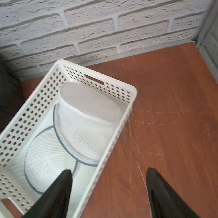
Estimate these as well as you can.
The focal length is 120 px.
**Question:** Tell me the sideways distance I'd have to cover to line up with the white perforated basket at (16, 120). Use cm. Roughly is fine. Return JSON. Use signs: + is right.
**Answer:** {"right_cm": -24}

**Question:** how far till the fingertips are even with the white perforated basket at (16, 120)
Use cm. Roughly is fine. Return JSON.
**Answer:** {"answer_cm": 20}

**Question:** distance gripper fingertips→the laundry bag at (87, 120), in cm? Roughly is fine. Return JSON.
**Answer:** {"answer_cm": 18}

